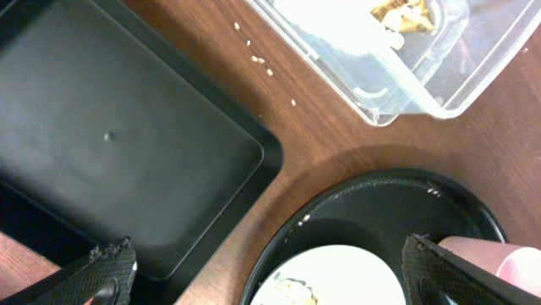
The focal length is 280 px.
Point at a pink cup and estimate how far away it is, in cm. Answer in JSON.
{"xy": [511, 261], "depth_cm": 26.8}
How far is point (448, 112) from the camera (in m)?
0.21
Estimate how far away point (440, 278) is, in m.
0.07
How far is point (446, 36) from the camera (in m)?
0.32
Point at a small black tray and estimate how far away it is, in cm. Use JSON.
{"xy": [141, 160], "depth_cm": 25.4}
